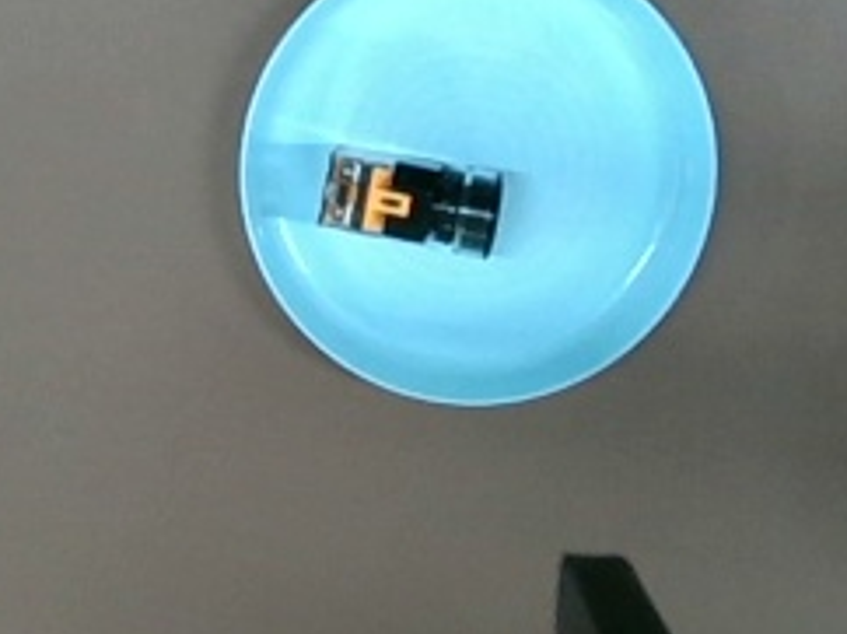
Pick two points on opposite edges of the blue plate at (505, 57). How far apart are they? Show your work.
Real span ≈ 18.6 cm
Opposite edges: (243, 169), (715, 169)
Apparent span = 715 - 243 = 472 px
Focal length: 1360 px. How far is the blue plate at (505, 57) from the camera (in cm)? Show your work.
Depth = focal length · real span / apparent span = 1360 · 18.6 / 472 = 53.6 cm
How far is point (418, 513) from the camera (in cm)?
56.7
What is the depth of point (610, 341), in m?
0.544
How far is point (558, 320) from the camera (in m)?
0.551
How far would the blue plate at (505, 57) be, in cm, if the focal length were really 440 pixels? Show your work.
Depth = focal length · real span / apparent span = 440 · 18.6 / 472 = 17.3 cm
